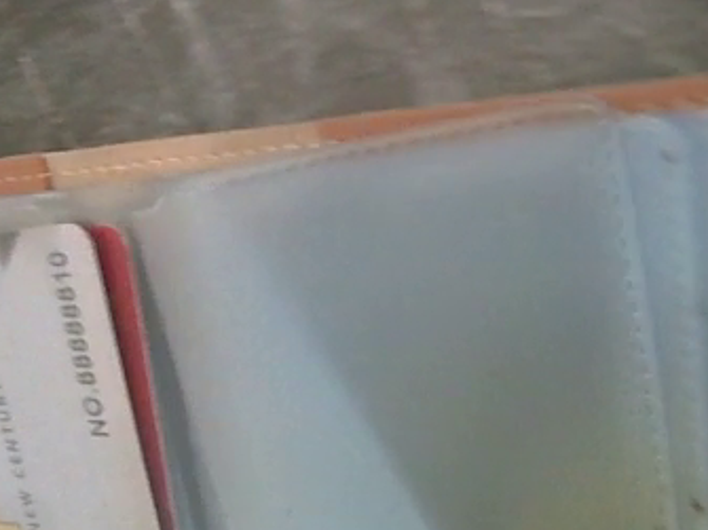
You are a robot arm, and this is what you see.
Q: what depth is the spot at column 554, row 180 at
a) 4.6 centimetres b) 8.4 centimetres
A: b
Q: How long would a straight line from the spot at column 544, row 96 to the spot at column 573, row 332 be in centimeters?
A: 2.5 centimetres
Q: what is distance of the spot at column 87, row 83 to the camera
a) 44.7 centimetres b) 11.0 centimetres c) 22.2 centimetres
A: b
